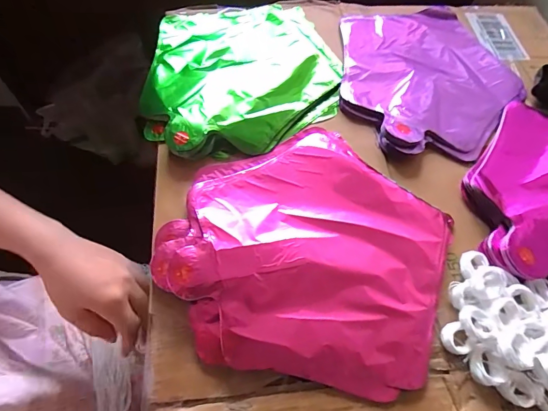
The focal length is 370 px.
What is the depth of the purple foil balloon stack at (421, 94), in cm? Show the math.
Edge pixels: (340, 89), (525, 91)
Real span ≈ 23.7 cm
Apparent span = √((525 − 340)² + (91 − 89)²) = 185 px
Distance from the camera = focal length × real span ÷ apparent span = 370 × 23.7 ÷ 185 = 47.4 cm
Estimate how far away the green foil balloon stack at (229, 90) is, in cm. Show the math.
Edge pixels: (145, 80), (341, 80)
Real span ≈ 24.2 cm
Apparent span = 341 − 145 = 196 px
Distance from the camera = focal length × real span ÷ apparent span = 370 × 24.2 ÷ 196 = 45.7 cm
